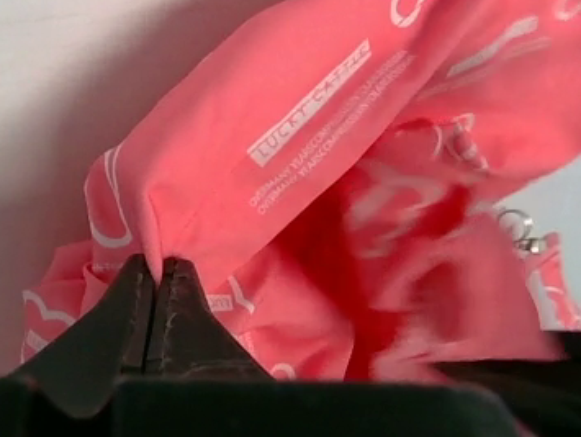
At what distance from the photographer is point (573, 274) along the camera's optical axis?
1.917 feet

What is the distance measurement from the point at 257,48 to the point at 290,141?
0.025 meters

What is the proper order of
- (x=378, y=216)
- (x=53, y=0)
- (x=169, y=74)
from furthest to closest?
(x=378, y=216)
(x=169, y=74)
(x=53, y=0)

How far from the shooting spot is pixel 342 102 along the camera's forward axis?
0.571 ft

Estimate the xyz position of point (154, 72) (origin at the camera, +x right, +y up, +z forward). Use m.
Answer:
(-0.040, 0.043, 0.183)

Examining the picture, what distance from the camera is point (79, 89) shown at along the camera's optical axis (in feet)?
0.548

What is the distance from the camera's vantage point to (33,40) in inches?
5.98

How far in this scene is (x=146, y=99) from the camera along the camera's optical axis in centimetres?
18.5

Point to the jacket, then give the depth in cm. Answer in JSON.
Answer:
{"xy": [329, 130], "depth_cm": 17.3}

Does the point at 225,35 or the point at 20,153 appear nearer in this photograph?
the point at 20,153

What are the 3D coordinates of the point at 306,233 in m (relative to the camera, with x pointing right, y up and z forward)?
(0.005, -0.005, 0.232)

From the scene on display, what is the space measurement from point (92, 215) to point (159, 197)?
21 mm

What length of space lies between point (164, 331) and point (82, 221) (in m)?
0.100

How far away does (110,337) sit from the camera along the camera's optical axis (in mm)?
92

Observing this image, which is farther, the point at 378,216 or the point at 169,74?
the point at 378,216

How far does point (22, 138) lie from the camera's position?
160mm

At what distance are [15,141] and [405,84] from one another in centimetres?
10.8

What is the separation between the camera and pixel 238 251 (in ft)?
0.528
